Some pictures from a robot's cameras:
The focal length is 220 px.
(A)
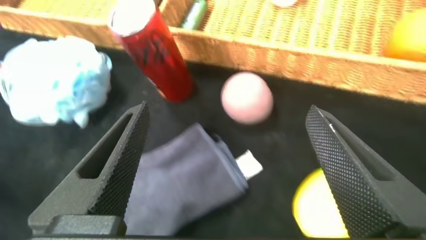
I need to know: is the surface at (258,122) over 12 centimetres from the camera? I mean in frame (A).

Yep

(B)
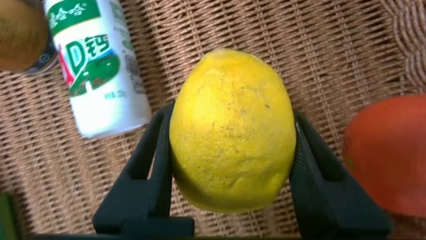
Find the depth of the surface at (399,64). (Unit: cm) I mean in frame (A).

22.7 centimetres

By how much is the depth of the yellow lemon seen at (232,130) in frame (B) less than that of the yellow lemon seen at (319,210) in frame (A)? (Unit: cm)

11.6 centimetres

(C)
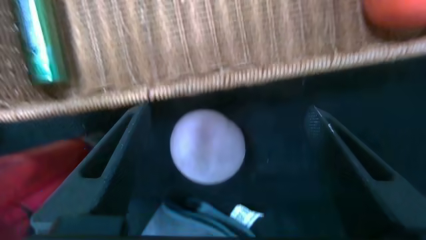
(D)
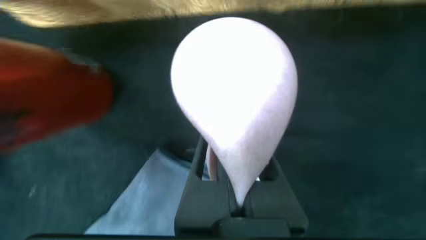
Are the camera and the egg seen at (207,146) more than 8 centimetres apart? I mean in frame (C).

Yep

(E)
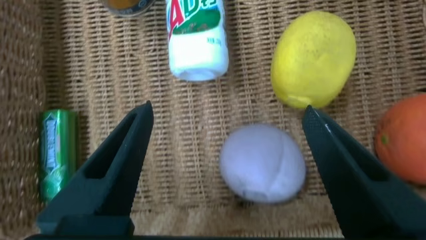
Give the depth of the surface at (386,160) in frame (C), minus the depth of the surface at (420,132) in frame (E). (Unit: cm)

6.4 centimetres

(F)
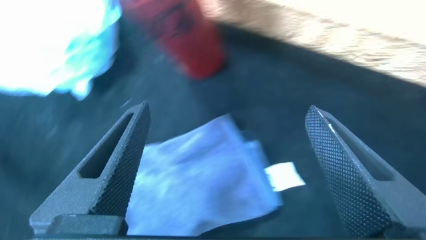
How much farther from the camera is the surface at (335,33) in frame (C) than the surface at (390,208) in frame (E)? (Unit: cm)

13.6 centimetres

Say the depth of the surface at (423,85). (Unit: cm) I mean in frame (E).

20.6 centimetres

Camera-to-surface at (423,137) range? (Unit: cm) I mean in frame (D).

18.6 centimetres

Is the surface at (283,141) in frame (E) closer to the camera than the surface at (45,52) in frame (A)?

Yep

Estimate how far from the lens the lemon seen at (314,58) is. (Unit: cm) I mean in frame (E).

15.7 centimetres

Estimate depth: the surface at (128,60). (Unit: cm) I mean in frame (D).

17.9 centimetres

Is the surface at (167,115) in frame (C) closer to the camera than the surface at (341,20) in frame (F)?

Nope

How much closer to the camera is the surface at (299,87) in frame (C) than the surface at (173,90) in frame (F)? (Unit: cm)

5.3 centimetres

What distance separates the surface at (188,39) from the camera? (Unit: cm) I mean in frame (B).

18.0 centimetres

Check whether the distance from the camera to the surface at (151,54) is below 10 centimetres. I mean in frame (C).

Nope

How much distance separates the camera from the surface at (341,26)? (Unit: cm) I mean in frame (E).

16.0 centimetres

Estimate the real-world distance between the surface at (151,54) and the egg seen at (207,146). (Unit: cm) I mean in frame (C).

10.6 centimetres

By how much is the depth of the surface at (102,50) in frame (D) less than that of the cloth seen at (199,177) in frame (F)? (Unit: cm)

4.8 centimetres

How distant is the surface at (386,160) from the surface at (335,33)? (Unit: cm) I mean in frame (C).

13.7 centimetres

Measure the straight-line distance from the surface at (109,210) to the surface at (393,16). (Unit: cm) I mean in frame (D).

29.7 centimetres

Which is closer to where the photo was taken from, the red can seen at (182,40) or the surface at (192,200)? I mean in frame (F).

The red can seen at (182,40)

